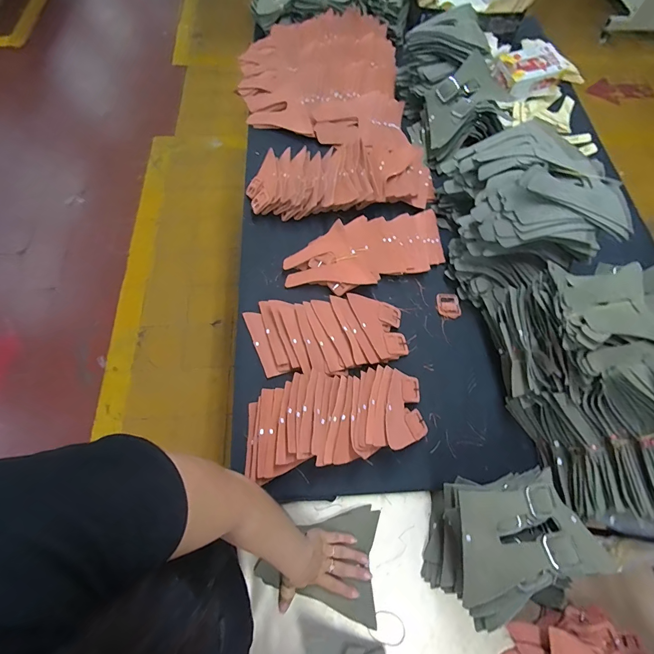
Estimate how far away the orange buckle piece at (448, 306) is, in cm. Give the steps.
Edges: (448, 293), (448, 319)
Actual size ~ 5.5 cm
Size in the image = 319 - 293 = 26 px
Focal length ~ 350 px
Depth = focal length * actual size / size in the image = 350 * 5.5 / 26 = 74.0 cm
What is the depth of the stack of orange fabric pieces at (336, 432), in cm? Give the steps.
Edges: (247, 436), (420, 394)
Actual size ~ 31.3 cm
Size in the image = sqrt((420 - 247)**2 + (436 - 394)**2) = 178 px
Depth = focal length * actual size / size in the image = 350 * 31.3 / 178 = 61.5 cm
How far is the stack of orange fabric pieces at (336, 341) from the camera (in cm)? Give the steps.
Edges: (245, 326), (401, 315)
Actual size ~ 30.6 cm
Size in the image = sqrt((401 - 245)**2 + (326 - 315)**2) = 156 px
Depth = focal length * actual size / size in the image = 350 * 30.6 / 156 = 68.7 cm
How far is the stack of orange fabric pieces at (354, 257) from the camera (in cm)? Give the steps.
Edges: (283, 269), (438, 227)
Actual size ~ 35.6 cm
Size in the image = sqrt((438 - 283)**2 + (269 - 227)**2) = 161 px
Depth = focal length * actual size / size in the image = 350 * 35.6 / 161 = 77.4 cm
